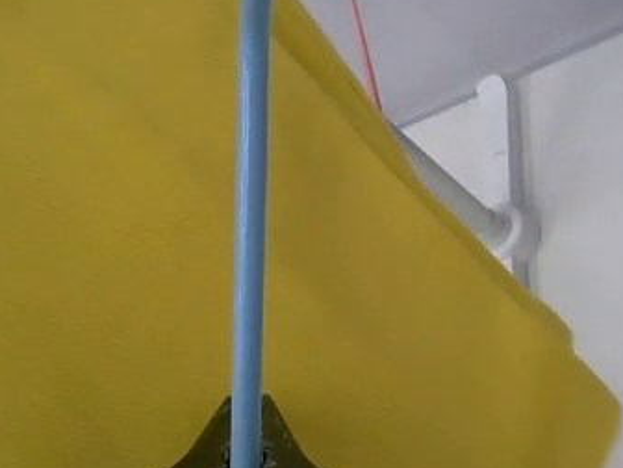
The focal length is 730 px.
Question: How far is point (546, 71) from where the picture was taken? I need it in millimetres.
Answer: approx. 723 millimetres

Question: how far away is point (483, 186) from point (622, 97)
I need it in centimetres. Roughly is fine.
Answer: approx. 14 centimetres

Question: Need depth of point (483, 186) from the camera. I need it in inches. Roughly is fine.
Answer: approx. 28 inches

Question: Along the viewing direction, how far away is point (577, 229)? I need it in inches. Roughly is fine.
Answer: approx. 24 inches

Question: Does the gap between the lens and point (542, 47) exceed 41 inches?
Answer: no

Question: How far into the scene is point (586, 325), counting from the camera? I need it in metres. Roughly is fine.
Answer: approx. 0.56 metres

